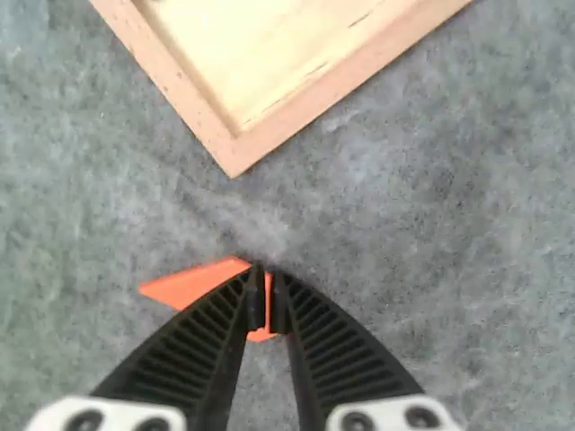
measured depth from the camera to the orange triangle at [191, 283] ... 147 millimeters
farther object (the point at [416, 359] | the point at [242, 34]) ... the point at [416, 359]
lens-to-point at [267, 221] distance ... 155 millimeters
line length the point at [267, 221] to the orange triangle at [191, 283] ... 36 millimeters
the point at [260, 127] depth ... 138 millimeters
